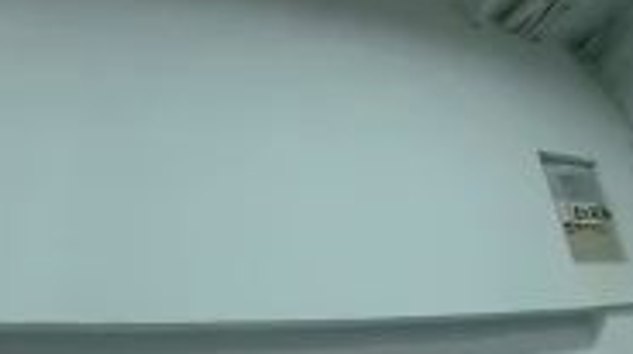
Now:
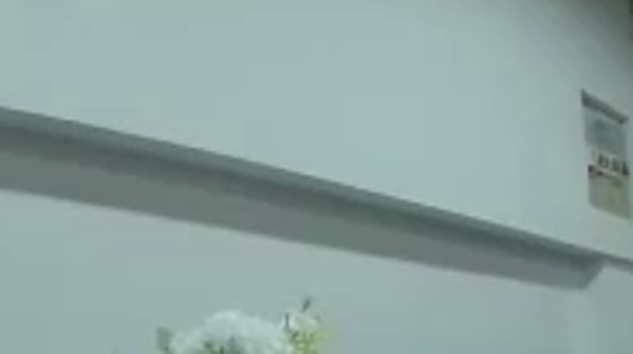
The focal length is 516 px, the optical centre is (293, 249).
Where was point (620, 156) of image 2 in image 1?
[598, 201]
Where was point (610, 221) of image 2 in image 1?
[603, 270]
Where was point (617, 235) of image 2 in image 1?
[614, 281]
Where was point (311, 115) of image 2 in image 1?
[265, 261]
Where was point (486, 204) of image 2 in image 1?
[464, 296]
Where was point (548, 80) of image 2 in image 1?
[505, 151]
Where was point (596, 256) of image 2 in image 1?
[596, 310]
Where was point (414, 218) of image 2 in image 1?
[396, 328]
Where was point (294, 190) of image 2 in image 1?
[268, 333]
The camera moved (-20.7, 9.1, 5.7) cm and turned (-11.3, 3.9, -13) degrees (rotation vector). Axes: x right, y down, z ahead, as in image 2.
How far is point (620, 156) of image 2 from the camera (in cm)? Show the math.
Same point in image 1: (598, 201)
Lens distortion: too large to triangulate
Estimated depth ≈ 223.1 cm
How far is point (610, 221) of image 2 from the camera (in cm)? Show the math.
Same point in image 1: (603, 270)
Lens distortion: too large to triangulate
Estimated depth ≈ 209.4 cm
